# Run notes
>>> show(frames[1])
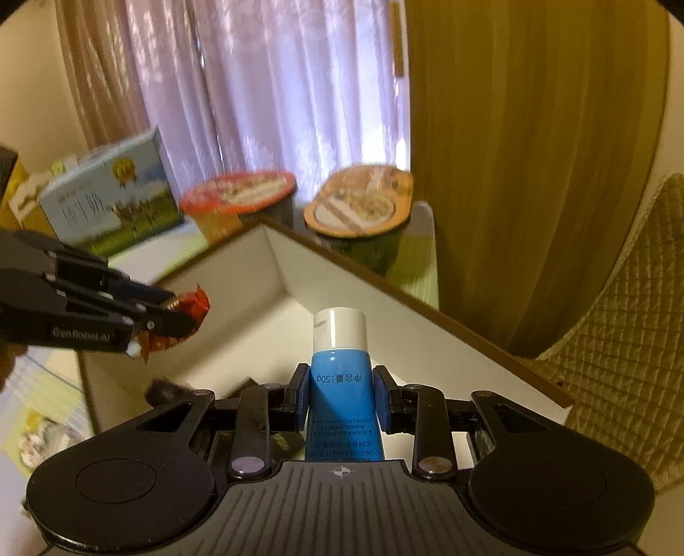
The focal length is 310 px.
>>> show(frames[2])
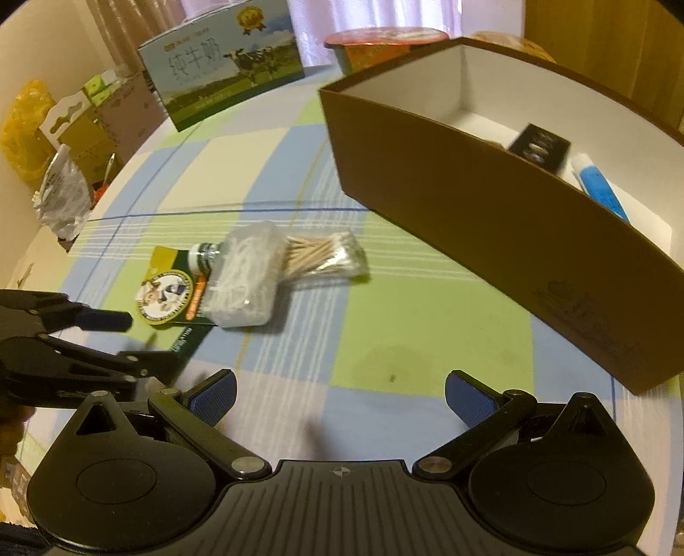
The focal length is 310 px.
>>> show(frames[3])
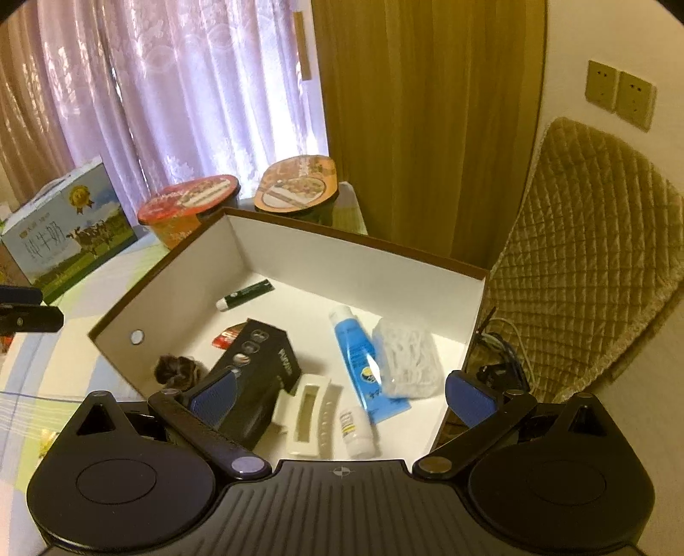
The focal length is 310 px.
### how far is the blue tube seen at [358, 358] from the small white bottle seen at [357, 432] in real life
8.8 centimeters

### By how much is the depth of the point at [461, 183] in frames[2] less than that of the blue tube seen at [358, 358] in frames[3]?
15.1 centimeters

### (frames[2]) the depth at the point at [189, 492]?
4.5 centimeters

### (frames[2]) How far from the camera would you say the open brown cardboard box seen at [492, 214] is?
18.6 centimeters

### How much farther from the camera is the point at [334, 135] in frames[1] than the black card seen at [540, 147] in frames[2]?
101.8 centimeters

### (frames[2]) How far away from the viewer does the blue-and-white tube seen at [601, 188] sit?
24.3 centimeters

